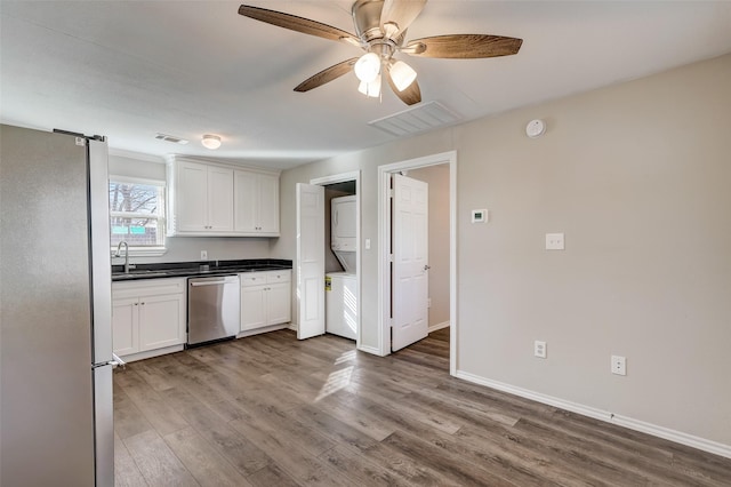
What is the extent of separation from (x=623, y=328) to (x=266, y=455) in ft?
8.09

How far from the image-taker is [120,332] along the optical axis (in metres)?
3.42

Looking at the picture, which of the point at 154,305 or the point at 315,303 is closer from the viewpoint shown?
the point at 154,305

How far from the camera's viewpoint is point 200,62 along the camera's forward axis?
199 centimetres

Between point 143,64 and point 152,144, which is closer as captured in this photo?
point 143,64

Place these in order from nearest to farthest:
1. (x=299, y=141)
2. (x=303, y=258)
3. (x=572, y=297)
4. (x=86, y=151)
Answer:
(x=86, y=151) → (x=572, y=297) → (x=299, y=141) → (x=303, y=258)

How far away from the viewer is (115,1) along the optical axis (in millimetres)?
1481

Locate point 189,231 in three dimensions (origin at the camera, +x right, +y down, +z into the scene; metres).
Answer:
(-2.21, -0.15, 4.20)

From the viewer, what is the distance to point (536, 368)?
8.73ft

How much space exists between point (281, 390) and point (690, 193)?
3232mm

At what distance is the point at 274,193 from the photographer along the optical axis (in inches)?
199

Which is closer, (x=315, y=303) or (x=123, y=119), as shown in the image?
(x=123, y=119)

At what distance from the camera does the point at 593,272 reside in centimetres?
240

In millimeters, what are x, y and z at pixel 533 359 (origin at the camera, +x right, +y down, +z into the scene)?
(1345, 925, 2674)

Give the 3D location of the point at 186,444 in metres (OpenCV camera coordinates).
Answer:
(-1.13, 1.26, 2.11)

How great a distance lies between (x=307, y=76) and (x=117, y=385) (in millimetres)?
3062

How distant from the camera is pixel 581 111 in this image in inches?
96.0

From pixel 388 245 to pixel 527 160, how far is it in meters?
1.62

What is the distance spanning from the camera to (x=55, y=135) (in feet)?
3.95

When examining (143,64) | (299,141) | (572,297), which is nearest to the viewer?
(143,64)

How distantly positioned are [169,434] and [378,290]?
223cm

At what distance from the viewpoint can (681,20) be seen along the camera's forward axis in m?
1.63

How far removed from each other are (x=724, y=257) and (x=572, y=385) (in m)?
1.24
